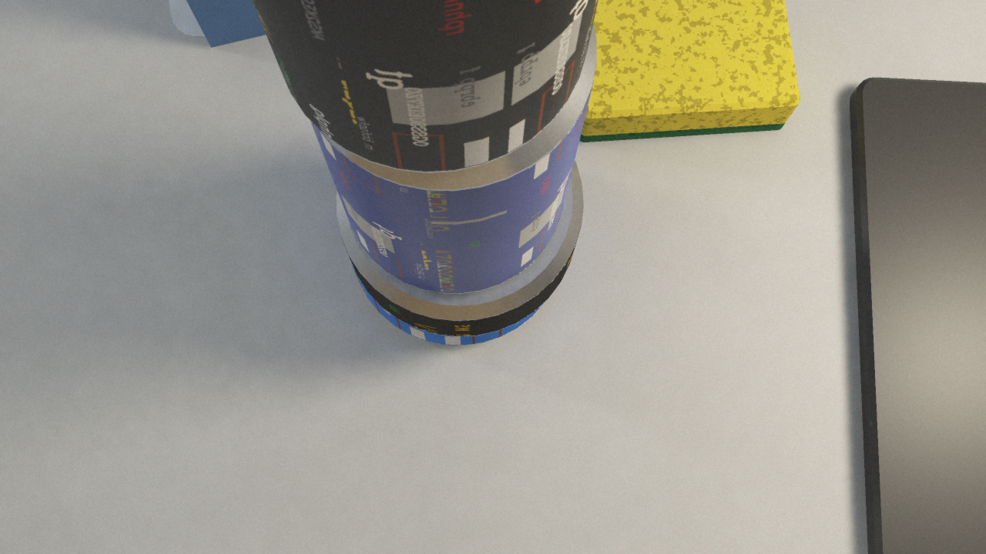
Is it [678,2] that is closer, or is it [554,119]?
[554,119]

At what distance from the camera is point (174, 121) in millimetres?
442

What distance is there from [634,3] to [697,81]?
0.137ft

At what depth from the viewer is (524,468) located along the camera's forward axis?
1.337ft

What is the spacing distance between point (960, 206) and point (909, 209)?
2.1cm

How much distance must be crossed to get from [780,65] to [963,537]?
0.192 m

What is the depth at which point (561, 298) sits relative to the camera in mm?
425

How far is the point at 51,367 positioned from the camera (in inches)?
16.34

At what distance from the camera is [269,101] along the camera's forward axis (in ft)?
1.459

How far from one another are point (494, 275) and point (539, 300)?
0.134ft

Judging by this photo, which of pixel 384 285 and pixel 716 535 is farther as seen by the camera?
pixel 716 535

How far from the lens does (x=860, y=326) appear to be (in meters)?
0.419

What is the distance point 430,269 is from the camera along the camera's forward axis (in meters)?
0.321

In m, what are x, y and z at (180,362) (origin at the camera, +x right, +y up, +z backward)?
(-0.122, -0.033, -0.416)

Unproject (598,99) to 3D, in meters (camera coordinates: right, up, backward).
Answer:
(0.042, 0.070, -0.417)

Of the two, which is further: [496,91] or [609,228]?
[609,228]

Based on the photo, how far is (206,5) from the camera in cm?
41.9
